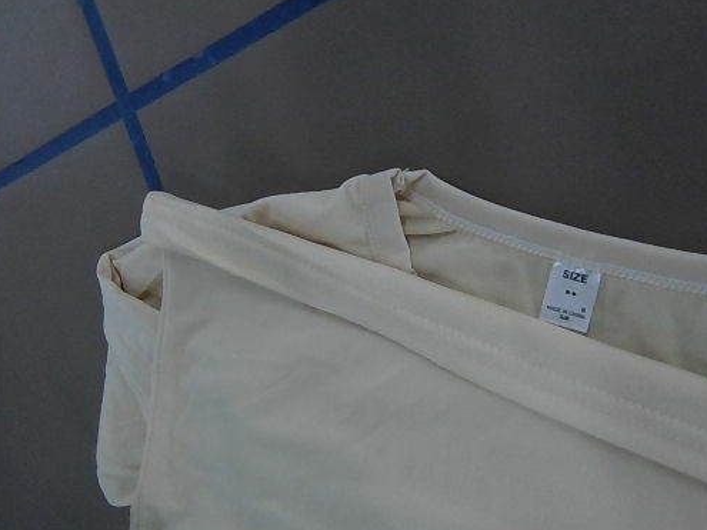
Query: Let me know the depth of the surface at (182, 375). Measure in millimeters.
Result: 362 millimeters.
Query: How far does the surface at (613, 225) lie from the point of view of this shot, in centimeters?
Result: 26.1 centimeters.
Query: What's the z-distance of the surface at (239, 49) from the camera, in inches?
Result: 12.6 inches.
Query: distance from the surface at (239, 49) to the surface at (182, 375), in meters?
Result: 0.172 meters.
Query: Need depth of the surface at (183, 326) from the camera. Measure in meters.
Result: 0.354 meters.
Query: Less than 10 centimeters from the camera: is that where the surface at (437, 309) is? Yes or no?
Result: No.
